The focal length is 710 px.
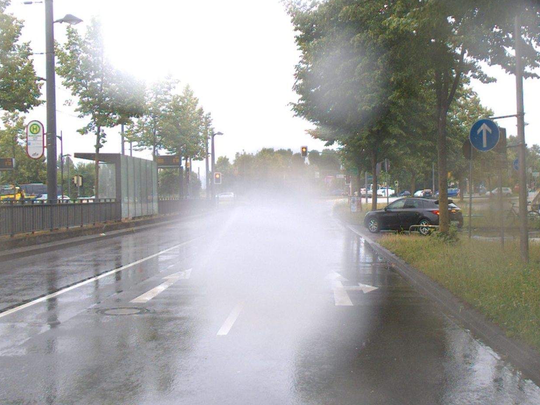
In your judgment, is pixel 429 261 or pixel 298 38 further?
pixel 298 38

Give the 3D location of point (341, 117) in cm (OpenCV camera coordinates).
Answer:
(381, -432, 3737)

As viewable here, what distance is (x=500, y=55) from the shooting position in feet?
56.2

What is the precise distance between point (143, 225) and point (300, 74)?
35.5 ft

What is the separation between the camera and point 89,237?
2481cm

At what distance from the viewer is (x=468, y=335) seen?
823cm

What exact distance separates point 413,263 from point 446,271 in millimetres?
2008

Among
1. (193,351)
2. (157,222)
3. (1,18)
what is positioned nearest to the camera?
(193,351)

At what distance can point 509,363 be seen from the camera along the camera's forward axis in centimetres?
777

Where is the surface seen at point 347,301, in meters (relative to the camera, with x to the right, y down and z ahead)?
(1.19, 1.44, 10.79)

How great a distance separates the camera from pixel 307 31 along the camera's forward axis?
60.2 feet

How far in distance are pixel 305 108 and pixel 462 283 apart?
87.7 feet

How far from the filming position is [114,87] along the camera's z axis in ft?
96.0

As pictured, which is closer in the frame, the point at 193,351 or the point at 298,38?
the point at 193,351

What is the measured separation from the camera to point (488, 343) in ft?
24.9

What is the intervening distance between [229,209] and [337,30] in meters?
48.3

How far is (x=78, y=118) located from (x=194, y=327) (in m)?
20.2

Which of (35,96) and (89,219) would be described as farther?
(89,219)

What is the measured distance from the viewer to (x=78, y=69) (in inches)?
1078

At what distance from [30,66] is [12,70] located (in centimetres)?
44

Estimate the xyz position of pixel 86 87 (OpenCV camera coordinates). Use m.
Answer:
(-7.26, -4.33, 28.61)

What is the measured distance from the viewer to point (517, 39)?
16.1 m

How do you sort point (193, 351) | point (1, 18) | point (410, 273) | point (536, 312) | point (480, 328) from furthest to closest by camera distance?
point (1, 18), point (410, 273), point (480, 328), point (536, 312), point (193, 351)
